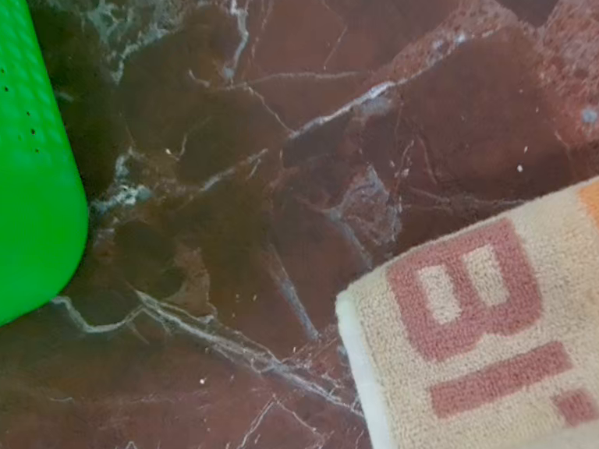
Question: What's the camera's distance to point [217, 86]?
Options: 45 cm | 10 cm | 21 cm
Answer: 21 cm

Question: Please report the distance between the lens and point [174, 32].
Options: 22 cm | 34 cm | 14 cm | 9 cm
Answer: 22 cm

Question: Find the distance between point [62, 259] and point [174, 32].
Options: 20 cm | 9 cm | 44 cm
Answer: 9 cm

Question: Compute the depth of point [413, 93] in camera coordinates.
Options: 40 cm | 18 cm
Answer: 18 cm

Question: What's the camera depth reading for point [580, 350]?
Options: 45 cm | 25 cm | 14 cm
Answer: 14 cm

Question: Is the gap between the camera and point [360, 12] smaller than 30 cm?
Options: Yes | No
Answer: Yes

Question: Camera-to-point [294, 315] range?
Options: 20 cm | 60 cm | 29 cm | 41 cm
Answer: 20 cm

